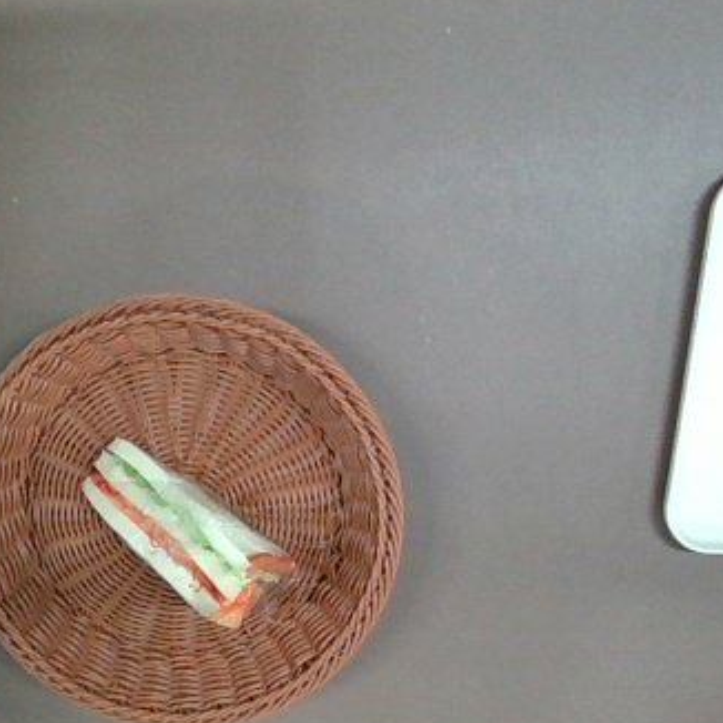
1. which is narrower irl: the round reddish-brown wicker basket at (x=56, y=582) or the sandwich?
sandwich
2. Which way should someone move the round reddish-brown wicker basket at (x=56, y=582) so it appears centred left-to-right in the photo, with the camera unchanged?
right
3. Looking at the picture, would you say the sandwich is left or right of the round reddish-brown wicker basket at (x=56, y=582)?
right
